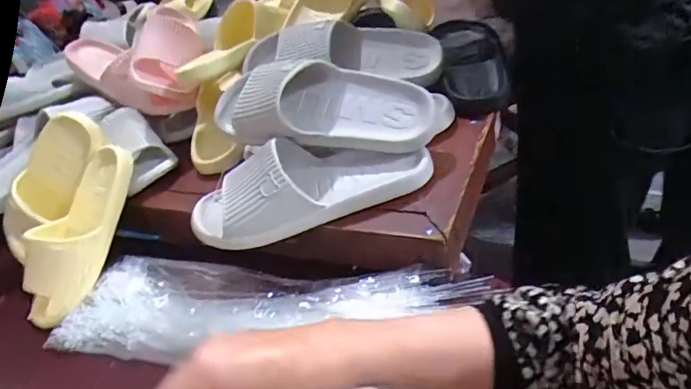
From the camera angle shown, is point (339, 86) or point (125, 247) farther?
point (125, 247)

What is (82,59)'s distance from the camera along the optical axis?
0.774 metres

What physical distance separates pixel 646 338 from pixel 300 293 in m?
0.333

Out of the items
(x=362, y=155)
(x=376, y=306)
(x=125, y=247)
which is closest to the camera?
(x=376, y=306)

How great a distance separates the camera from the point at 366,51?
2.135 feet

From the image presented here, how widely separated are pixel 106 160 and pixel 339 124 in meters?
0.333

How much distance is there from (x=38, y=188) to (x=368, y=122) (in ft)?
1.618

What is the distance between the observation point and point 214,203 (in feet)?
1.853

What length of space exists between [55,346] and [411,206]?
458 millimetres

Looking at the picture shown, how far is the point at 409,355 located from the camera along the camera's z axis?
313 millimetres

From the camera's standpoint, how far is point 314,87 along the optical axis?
0.570 m

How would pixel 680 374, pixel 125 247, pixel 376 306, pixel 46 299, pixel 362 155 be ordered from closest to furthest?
pixel 680 374 → pixel 376 306 → pixel 362 155 → pixel 46 299 → pixel 125 247

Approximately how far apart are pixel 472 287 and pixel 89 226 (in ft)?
1.676

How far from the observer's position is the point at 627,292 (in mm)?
311

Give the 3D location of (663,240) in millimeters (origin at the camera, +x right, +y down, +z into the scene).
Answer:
(853, 124, 1255)

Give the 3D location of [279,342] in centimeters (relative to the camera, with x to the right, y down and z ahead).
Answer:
(-4.2, 9.4, 29.6)

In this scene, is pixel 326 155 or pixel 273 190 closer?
pixel 273 190

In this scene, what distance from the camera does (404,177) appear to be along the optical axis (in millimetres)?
509

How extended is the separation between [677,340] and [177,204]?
0.556m

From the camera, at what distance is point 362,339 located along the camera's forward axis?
0.305 meters

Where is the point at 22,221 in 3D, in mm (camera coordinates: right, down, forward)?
(-450, 37, 651)

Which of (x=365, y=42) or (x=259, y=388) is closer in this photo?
(x=259, y=388)

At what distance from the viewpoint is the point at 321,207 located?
19.64 inches
